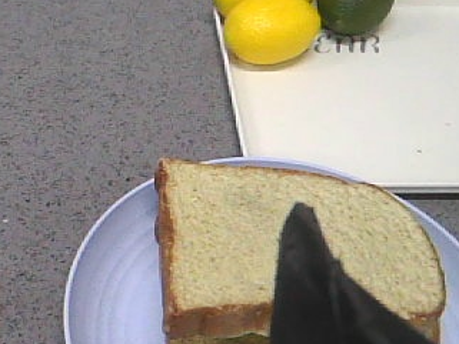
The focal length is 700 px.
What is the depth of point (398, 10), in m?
0.662
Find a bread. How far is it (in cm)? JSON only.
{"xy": [222, 216], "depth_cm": 36.3}
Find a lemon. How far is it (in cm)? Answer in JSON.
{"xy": [272, 24], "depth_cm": 55.2}
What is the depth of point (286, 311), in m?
0.113
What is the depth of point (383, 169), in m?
0.485
